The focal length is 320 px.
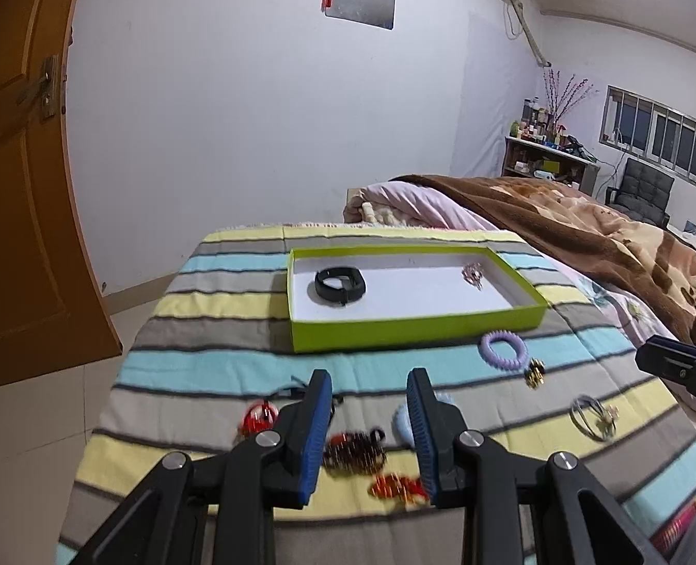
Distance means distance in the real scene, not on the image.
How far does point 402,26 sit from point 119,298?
6.020ft

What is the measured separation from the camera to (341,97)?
50.29 inches

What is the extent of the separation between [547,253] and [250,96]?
1.17m

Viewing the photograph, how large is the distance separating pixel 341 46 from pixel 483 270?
1.28 metres

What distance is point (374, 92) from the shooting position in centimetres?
134.5

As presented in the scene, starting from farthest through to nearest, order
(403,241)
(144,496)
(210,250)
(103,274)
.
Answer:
(103,274), (403,241), (210,250), (144,496)

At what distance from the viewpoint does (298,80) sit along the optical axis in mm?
1132

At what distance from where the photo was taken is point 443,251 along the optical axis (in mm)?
421

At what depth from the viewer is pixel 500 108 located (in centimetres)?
189.2

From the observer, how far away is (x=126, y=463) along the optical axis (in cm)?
15.8

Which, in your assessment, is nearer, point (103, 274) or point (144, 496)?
point (144, 496)

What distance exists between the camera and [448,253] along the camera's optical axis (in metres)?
0.42

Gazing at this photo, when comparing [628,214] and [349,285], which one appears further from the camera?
[628,214]

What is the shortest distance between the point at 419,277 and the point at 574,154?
2.25m

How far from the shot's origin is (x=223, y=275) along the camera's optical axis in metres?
0.38

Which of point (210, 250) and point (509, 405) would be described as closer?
point (509, 405)

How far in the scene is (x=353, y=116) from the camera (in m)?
1.36

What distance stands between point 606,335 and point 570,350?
8.5 cm

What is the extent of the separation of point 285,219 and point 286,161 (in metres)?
0.27

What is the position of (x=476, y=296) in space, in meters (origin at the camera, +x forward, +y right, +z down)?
(0.367, 0.157, 0.016)

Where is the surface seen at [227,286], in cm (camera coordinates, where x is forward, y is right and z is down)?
(36.4, -14.5, 0.3)

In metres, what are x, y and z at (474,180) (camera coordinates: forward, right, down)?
(0.959, 0.416, -0.343)

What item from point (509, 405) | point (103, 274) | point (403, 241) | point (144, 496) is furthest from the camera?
point (103, 274)
